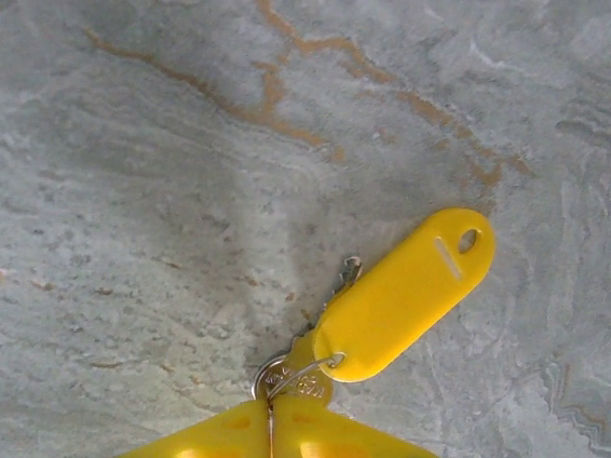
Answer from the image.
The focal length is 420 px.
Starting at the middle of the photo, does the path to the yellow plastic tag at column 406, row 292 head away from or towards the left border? Away from.
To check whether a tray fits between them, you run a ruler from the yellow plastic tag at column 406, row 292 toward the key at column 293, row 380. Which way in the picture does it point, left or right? Left.
